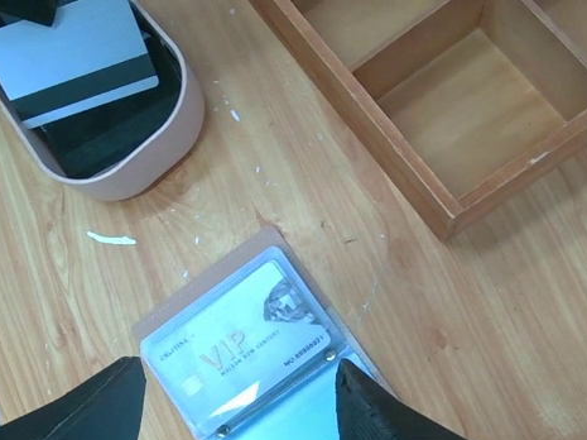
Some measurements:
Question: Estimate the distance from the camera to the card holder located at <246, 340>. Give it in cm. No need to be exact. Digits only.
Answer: 29

